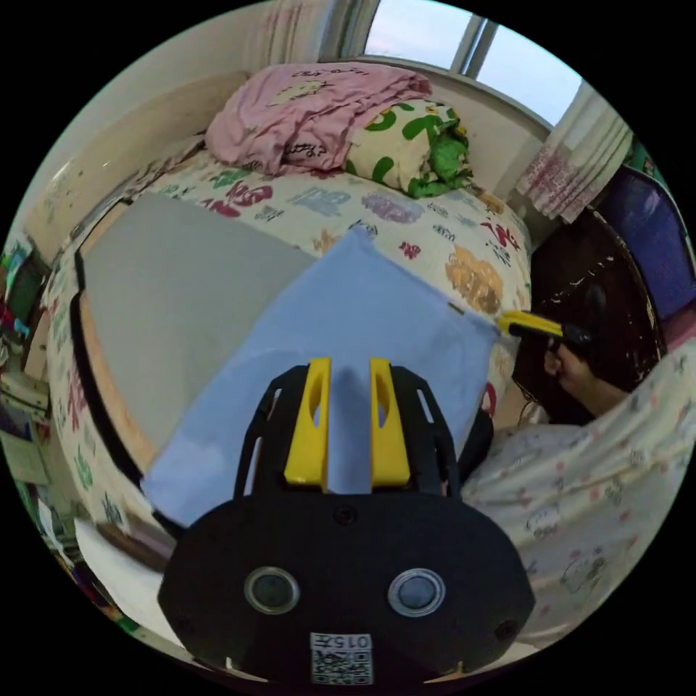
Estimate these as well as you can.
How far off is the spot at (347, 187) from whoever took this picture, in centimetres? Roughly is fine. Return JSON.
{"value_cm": 51}
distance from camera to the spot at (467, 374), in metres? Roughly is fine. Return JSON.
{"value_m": 0.34}
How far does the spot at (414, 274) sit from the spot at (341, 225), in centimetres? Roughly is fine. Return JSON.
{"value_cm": 21}
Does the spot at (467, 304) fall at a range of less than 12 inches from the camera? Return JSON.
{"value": false}
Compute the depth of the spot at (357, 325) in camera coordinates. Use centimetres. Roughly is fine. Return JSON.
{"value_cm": 34}
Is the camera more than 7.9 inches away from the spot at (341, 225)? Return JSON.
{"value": true}
